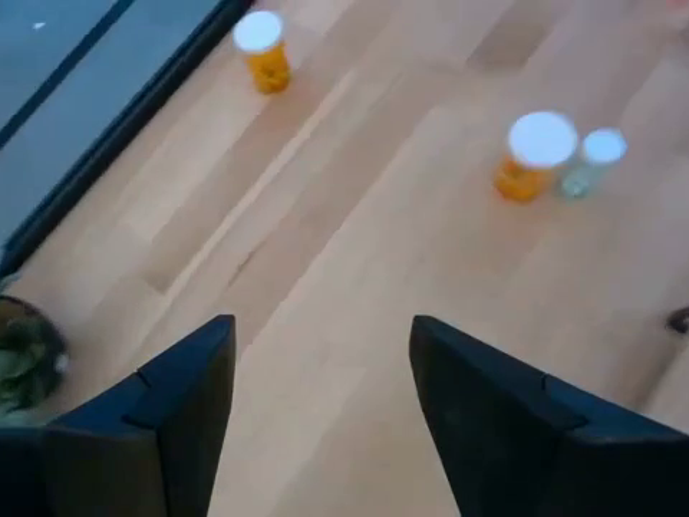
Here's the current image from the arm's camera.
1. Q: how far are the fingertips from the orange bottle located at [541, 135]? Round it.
Around 31cm
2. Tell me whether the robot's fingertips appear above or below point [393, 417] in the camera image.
Above
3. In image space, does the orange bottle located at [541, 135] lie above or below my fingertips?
Above
